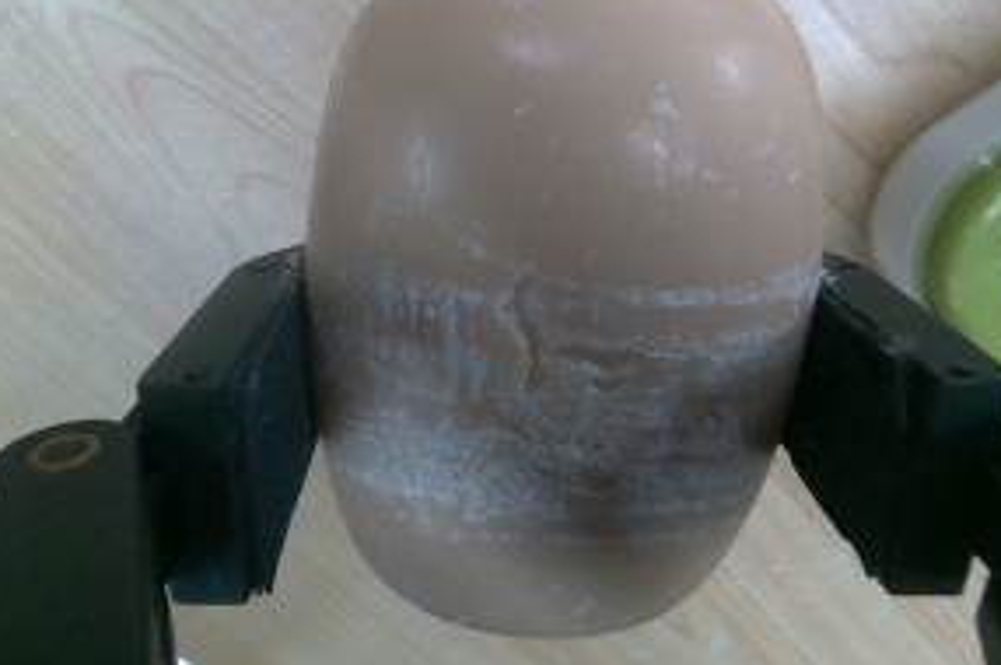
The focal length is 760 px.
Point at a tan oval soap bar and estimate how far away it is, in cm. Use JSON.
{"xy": [565, 243], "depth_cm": 7.4}
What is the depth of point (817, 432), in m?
0.09
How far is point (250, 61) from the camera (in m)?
0.15
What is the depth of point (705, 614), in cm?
21.5
